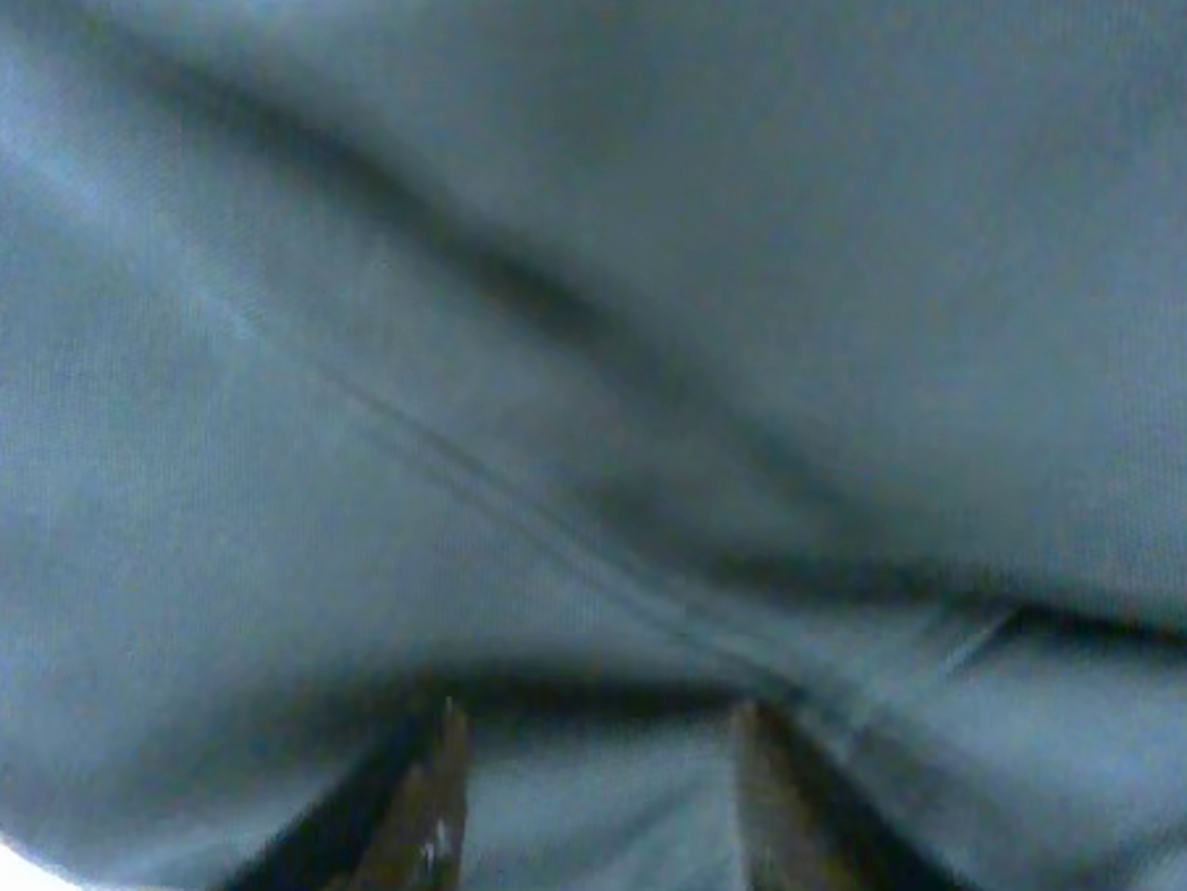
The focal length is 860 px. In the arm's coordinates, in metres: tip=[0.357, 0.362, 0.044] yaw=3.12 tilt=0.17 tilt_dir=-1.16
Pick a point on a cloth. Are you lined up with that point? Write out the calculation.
Cloth: pixel (602, 303)
Spot straight below the gripper: (614, 571)
Offset right in the image ≈ -0.003 m
Offset up in the image ≈ 0.043 m
Image right, in the arm's axes = (cos(yaw), sin(yaw)) = (cos(3.12), sin(3.12)) = (-1.000, 0.022)
Image up, in the arm's axes = (-sin(yaw), cos(yaw)) = (-0.022, -1.000)
Move = offset right × image right + offset up × image up = -0.003 × (-1.000, 0.022) + 0.043 × (-0.022, -1.000) = (0.002, -0.043) m
Target = tip + move = (0.357, 0.362) + (0.002, -0.043) = (0.359, 0.319) m
Distance to move = √(0.002² + (-0.043)²) = 0.043 m
Lined up (within 0.02 m)? 0.043 ≥ 0.02, so no
